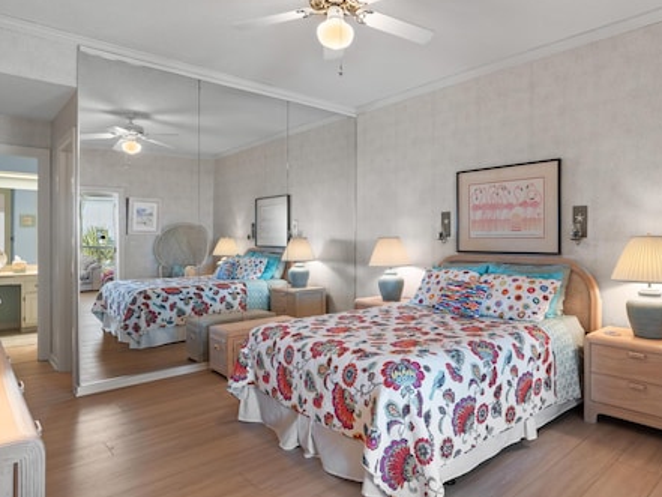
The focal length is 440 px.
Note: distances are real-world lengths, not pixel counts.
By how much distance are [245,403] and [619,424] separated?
2.50m

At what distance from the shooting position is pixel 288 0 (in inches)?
117

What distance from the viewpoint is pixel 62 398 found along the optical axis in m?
3.70

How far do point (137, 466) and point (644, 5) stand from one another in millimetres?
4221

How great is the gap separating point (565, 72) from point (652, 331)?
2.05 m

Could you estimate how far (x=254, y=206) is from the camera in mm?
4604

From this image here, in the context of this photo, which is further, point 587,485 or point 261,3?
point 261,3

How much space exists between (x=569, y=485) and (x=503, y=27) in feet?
9.85

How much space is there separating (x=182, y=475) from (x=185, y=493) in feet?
0.61

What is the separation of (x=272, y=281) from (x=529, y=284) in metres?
2.62

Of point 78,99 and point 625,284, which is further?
point 78,99

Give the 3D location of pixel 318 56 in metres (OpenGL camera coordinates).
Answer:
(-0.09, 1.64, -3.78)

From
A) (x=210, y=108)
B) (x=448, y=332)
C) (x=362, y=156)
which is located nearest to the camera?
(x=448, y=332)

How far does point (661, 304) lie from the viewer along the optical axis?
100 inches

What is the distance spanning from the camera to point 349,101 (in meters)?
5.04

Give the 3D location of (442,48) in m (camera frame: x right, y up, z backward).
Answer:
(0.92, 1.65, -3.54)

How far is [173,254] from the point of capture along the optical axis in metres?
4.15

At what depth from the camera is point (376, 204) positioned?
16.5 ft

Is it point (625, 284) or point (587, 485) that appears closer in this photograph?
point (587, 485)

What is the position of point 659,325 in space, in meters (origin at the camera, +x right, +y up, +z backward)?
(2.04, -0.48, -2.54)

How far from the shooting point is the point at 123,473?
2519 mm

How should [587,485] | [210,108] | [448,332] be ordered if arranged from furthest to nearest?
[210,108], [448,332], [587,485]

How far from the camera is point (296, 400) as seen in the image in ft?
8.40
